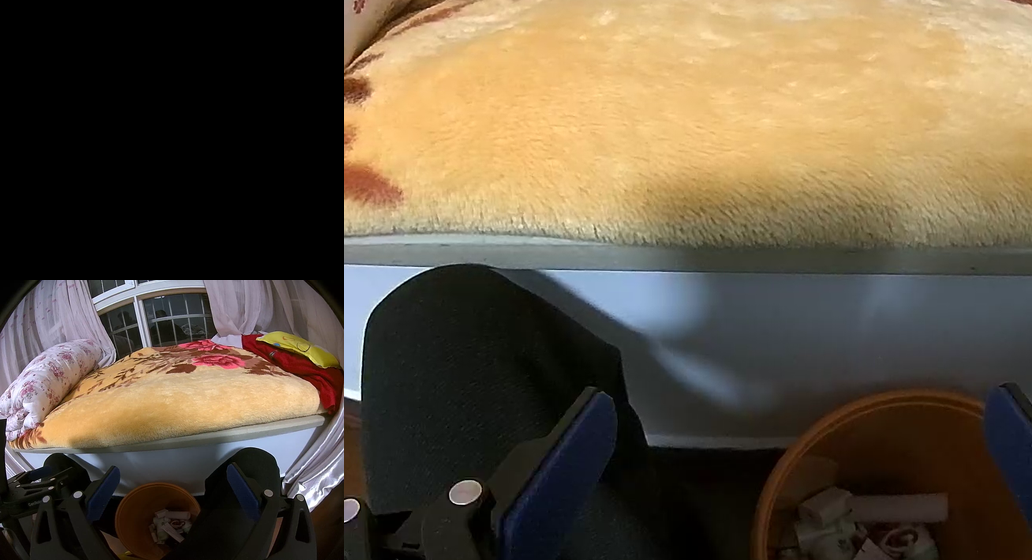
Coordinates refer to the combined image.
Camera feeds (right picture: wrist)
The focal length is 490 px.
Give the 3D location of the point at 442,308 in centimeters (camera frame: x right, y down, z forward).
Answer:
(-10.5, 1.2, 18.8)

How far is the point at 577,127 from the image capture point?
175 mm

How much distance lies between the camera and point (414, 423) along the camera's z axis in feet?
0.514

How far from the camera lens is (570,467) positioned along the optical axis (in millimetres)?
93

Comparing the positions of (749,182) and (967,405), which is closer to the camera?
(749,182)

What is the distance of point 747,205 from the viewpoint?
0.173 metres

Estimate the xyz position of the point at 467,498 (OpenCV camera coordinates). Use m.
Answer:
(-0.041, 0.037, 0.073)

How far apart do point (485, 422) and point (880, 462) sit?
1.302 feet

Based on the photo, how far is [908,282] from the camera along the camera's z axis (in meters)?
0.246

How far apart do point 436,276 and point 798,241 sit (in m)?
0.162

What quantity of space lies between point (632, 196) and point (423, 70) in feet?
0.419

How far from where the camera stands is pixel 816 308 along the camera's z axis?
27.6cm

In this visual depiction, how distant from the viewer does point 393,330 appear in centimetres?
18.2

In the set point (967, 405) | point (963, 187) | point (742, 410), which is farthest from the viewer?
point (742, 410)

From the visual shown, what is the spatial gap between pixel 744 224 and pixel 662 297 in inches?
4.36

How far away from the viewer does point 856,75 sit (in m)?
0.168

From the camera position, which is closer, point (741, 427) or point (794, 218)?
point (794, 218)
